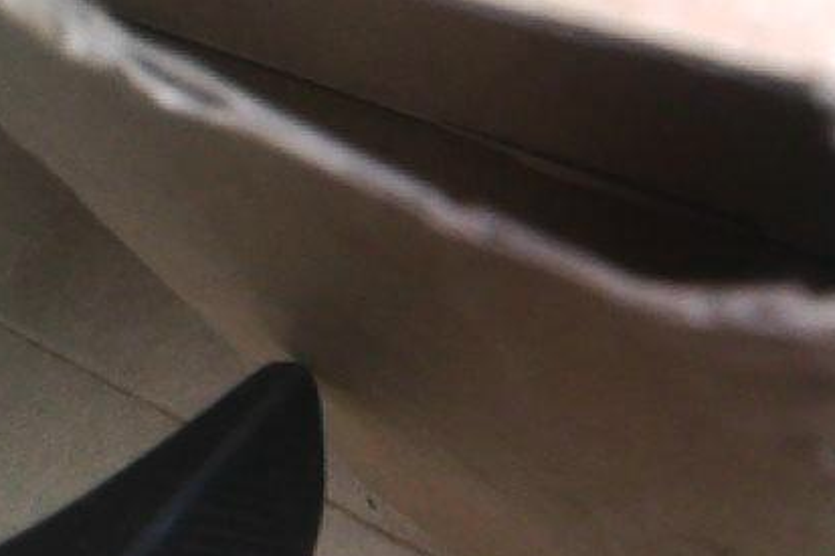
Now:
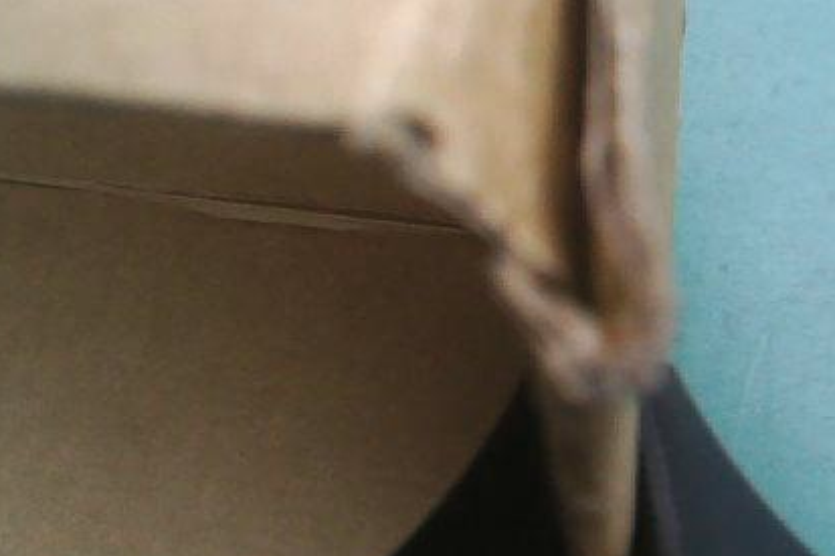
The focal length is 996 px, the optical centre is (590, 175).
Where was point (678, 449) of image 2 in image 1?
on the gripper
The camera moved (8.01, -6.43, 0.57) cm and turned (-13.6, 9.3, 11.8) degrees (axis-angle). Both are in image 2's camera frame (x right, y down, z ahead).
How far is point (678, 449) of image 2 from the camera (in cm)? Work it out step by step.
Same point in image 1: it moves with the camera, so can't triangulate
Depth by eye ≈ 9.8 cm
